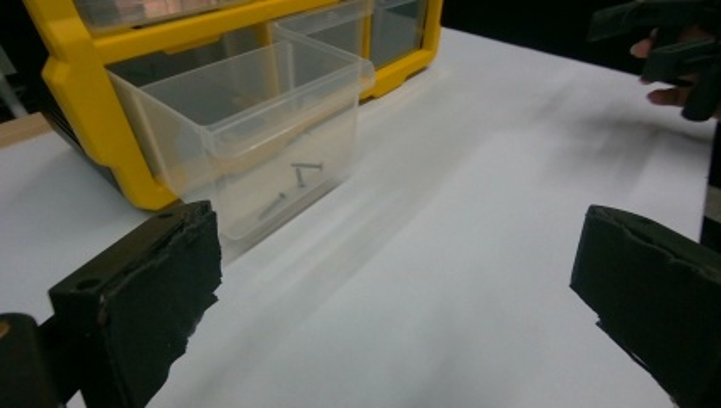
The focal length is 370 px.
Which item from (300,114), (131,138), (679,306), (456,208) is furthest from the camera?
(456,208)

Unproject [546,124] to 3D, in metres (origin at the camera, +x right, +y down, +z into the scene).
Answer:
(0.195, -0.083, 0.384)

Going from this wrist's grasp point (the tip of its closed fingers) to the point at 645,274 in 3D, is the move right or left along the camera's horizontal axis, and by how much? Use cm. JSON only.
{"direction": "right", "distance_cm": 4.8}

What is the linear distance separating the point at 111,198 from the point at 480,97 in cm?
37.6

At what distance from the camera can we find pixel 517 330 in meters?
0.212

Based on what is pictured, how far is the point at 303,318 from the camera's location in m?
0.211

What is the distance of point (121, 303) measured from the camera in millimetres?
56

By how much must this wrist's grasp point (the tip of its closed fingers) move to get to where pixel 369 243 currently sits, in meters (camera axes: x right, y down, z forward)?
(-0.003, 0.020, 0.141)

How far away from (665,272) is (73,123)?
261 mm

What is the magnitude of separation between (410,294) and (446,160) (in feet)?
0.484

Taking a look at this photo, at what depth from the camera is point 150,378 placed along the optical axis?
0.062 metres

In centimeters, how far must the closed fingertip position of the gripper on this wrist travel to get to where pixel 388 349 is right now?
11.2

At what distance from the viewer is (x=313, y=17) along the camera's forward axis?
0.295 metres

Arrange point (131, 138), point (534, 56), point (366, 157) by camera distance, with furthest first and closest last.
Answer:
point (534, 56), point (366, 157), point (131, 138)

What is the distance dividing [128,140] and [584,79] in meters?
0.513

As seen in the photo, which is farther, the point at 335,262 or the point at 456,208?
the point at 456,208

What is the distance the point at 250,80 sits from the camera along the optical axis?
0.832 feet

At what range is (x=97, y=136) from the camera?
8.17 inches

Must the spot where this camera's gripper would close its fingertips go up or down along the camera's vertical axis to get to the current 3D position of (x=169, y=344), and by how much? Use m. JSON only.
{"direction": "down", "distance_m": 0.018}

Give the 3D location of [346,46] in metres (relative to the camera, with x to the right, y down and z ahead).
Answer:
(-0.014, -0.150, 0.351)

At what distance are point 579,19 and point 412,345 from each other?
0.658 m

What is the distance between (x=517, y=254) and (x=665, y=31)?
0.260m

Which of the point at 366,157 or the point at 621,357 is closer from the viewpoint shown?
the point at 621,357

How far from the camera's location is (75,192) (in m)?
0.282

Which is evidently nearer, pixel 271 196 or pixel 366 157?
pixel 271 196

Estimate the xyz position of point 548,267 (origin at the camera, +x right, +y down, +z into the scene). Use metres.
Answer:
(0.126, 0.042, 0.246)

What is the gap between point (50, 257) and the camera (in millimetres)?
236
